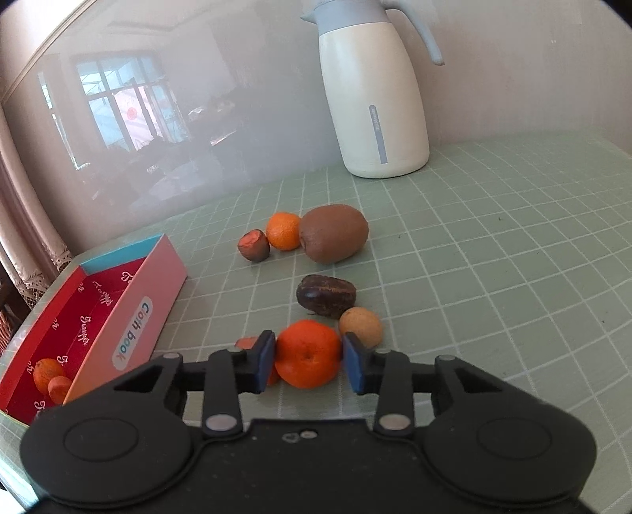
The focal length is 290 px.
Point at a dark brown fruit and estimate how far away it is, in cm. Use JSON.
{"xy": [326, 295], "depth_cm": 18.8}
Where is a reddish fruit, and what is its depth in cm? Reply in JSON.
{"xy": [254, 245], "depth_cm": 28.4}
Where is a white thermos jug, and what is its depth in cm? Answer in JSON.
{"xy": [373, 91], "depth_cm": 30.7}
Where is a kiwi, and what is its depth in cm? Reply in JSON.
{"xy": [334, 233], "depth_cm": 23.7}
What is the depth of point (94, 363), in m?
0.16
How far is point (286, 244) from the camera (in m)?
0.28
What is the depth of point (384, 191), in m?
0.35
